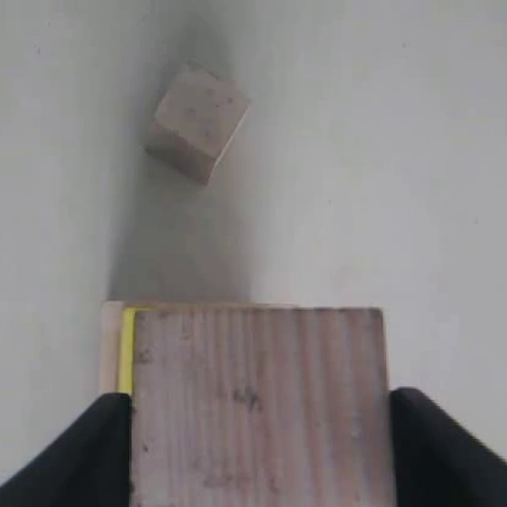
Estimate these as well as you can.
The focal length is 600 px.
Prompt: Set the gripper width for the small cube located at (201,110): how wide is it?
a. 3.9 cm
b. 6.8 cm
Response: a

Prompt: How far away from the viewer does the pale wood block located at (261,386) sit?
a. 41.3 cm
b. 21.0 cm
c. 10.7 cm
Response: c

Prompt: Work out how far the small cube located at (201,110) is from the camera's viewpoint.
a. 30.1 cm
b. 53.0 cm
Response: a

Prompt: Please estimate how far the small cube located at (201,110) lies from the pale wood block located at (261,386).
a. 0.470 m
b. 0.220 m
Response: b

